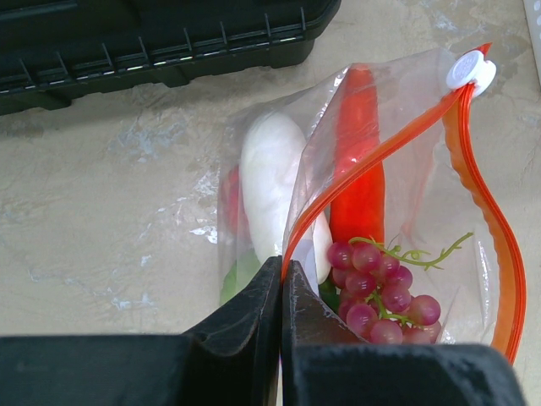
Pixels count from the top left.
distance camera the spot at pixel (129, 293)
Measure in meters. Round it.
0.37
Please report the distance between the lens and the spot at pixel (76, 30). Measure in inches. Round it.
9
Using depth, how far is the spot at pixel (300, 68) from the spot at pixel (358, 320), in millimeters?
260
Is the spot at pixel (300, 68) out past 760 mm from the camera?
nope
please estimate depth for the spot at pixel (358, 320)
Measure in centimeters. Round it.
21
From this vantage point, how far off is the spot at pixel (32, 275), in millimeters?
375
